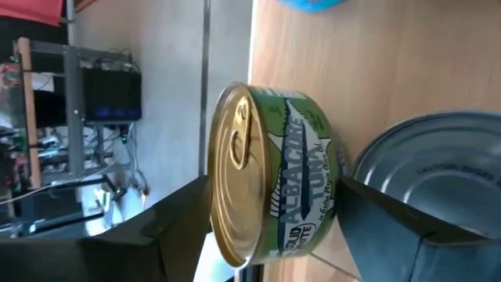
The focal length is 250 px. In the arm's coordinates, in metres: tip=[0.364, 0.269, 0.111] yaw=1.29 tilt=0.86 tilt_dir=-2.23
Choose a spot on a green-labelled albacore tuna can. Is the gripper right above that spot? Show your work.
Green-labelled albacore tuna can: pixel (270, 184)
Spot straight below the gripper: (275, 187)
Offset right in the picture ≈ 0.014 m
Offset up in the picture ≈ 0.007 m
Picture right, in the arm's axes = (cos(yaw), sin(yaw)) = (cos(1.29), sin(1.29)) = (0.277, 0.961)
Picture up, in the arm's axes = (-sin(yaw), cos(yaw)) = (-0.961, 0.277)
Move = offset right × picture right + offset up × picture up = 0.014 × (0.277, 0.961) + 0.007 × (-0.961, 0.277) = (-0.003, 0.015) m
New position = tip + move = (0.364, 0.269) + (-0.003, 0.015) = (0.361, 0.284) m
Distance to move = √((-0.003)² + 0.015²) = 0.015 m
Lined up (within 0.02 m)? 0.015 < 0.02, so yes
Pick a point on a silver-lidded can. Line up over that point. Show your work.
Silver-lidded can: pixel (438, 180)
Spot straight below the gripper: (275, 187)
Offset right in the picture ≈ 0.050 m
Offset up in the picture ≈ 0.005 m
Picture right, in the arm's axes = (cos(yaw), sin(yaw)) = (cos(1.29), sin(1.29)) = (0.277, 0.961)
Picture up, in the arm's axes = (-sin(yaw), cos(yaw)) = (-0.961, 0.277)
Move = offset right × picture right + offset up × picture up = 0.050 × (0.277, 0.961) + 0.005 × (-0.961, 0.277) = (0.009, 0.049) m
New position = tip + move = (0.364, 0.269) + (0.009, 0.049) = (0.373, 0.318) m
Distance to move = √(0.009² + 0.049²) = 0.050 m
Lined up before moving (within 0.02 m)? 0.050 ≥ 0.02, so no
